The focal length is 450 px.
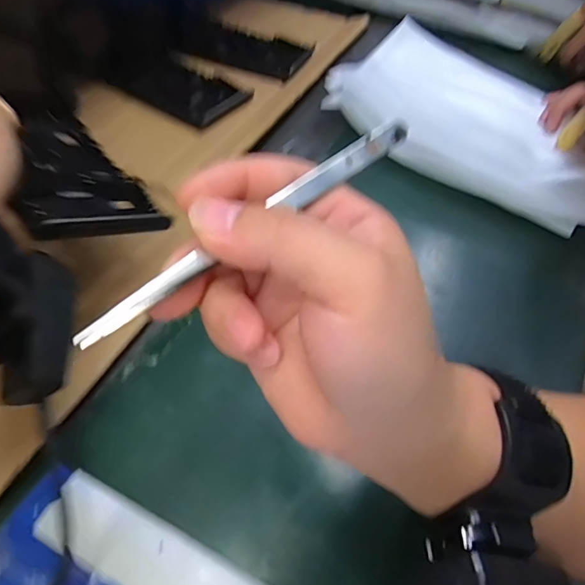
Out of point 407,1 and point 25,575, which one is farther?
point 407,1

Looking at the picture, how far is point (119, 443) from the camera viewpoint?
0.262 metres

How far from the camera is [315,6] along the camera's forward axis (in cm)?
59.3

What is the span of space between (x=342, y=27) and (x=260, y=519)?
1.804 feet

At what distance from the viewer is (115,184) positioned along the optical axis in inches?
11.35

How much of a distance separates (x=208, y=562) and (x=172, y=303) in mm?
155

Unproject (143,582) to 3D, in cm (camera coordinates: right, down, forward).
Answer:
(-7.2, 14.1, 21.9)

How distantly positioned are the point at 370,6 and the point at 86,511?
0.640m

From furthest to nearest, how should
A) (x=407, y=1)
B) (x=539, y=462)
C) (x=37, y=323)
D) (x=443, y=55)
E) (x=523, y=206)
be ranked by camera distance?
(x=407, y=1), (x=443, y=55), (x=523, y=206), (x=37, y=323), (x=539, y=462)

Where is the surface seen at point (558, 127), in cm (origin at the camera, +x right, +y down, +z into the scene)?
(27.2, -16.8, 46.2)

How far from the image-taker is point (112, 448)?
0.260 meters

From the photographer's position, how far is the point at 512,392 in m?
0.174

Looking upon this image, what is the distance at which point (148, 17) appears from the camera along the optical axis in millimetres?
519

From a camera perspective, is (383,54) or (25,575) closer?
(25,575)

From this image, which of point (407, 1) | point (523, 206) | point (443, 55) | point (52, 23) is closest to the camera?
point (523, 206)

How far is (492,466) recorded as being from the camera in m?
0.157

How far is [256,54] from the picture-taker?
50.0 centimetres

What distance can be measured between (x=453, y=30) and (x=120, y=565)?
660mm

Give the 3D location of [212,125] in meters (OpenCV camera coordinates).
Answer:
(-0.073, -0.154, 0.428)

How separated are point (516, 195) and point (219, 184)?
1.068 ft

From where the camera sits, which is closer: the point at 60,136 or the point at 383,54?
the point at 60,136

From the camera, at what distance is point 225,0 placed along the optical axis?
62.9 cm

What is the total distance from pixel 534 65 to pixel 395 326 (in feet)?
1.883
